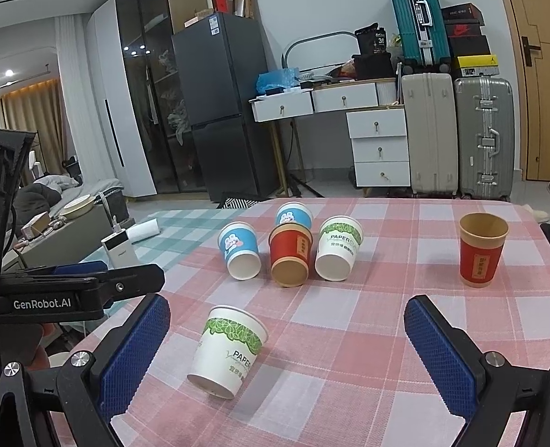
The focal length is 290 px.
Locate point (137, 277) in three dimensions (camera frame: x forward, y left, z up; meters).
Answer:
(0.165, 0.087, -0.035)

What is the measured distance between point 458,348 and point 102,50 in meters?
3.53

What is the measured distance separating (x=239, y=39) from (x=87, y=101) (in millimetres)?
2021

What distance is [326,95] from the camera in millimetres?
1616

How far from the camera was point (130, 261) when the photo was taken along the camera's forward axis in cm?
67.0

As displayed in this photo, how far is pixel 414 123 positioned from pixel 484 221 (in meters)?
1.35

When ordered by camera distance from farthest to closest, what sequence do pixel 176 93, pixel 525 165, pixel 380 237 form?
pixel 176 93 > pixel 525 165 > pixel 380 237

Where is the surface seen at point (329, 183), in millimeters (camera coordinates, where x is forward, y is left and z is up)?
(2317, -449, 332)

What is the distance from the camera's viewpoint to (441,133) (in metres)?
1.39

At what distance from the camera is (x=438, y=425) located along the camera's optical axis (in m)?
0.18

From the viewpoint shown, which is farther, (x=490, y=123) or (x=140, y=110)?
(x=140, y=110)

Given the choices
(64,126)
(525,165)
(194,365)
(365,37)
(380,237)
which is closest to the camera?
(194,365)

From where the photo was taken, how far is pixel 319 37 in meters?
1.84

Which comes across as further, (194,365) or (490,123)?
(490,123)

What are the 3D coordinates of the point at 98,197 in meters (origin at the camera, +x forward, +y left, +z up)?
(1.445, 1.033, 0.147)

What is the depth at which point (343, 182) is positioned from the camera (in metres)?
2.25

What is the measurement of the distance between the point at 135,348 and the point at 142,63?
294.1 centimetres

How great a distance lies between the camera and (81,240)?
1.00 m

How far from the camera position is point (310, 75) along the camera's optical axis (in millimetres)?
1881

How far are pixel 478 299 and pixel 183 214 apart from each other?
1061mm

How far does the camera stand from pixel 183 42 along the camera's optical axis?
71.74 inches

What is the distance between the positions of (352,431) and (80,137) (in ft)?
11.32
